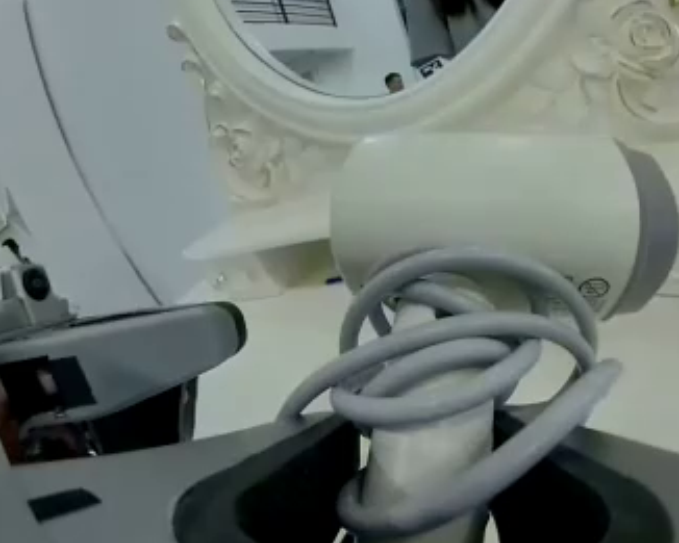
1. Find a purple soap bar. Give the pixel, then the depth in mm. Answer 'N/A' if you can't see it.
N/A
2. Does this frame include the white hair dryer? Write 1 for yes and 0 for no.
1
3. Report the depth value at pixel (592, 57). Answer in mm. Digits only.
177
